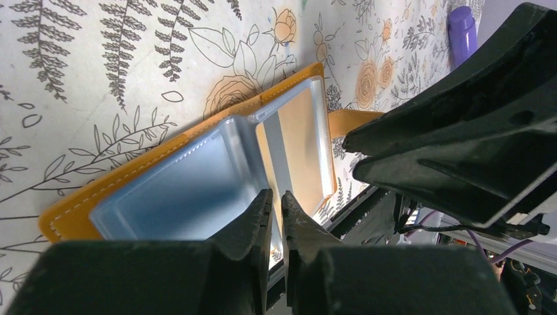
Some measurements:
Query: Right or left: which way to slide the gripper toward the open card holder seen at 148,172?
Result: left
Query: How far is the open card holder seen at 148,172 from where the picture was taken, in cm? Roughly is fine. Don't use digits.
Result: eleven centimetres
